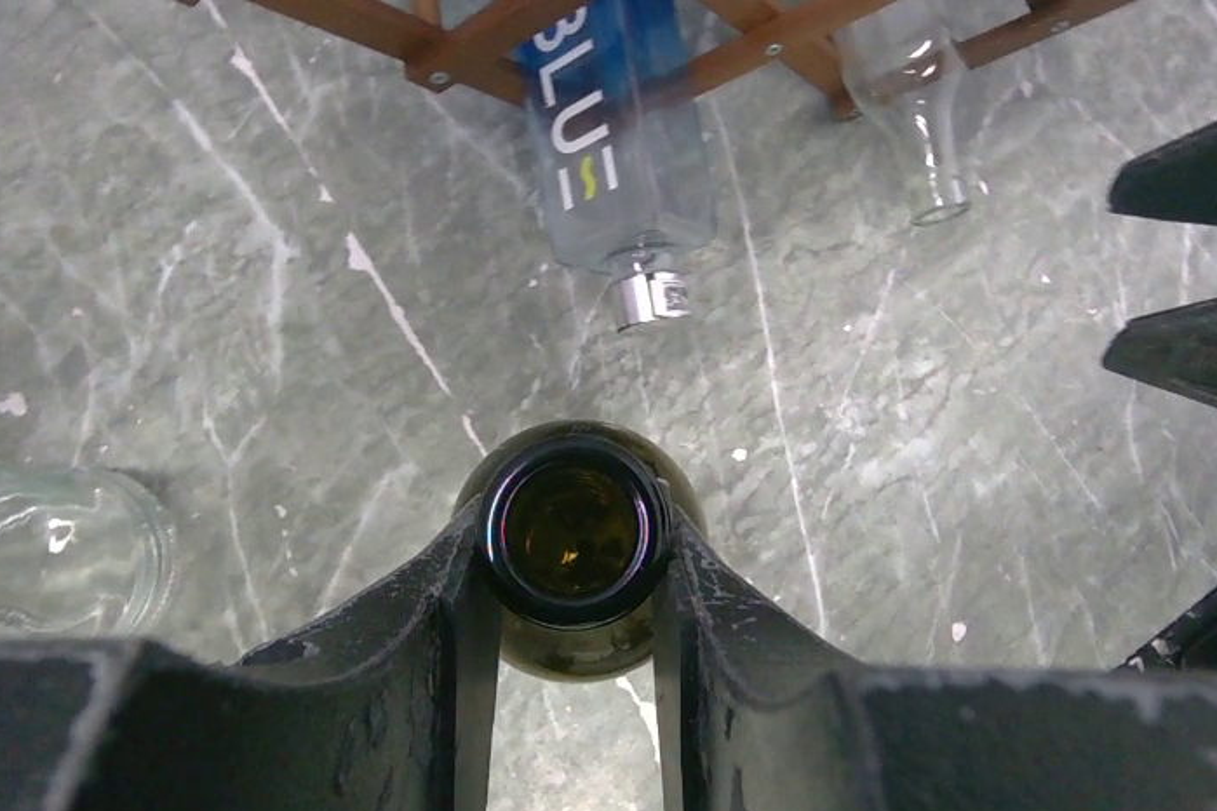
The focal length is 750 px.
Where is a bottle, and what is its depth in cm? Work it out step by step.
Position in the image: (605, 65)
Edges: (540, 177), (703, 148)
Apparent size = √((703 − 540)² + (177 − 148)²) = 166 px
Physical size ≈ 7.5 cm
Depth = focal length × physical size / apparent size = 750 × 7.5 / 166 = 33.9 cm
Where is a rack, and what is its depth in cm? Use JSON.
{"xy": [457, 56], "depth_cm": 31.4}
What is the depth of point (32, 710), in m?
0.03
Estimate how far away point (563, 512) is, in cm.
11.4
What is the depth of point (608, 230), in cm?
31.8
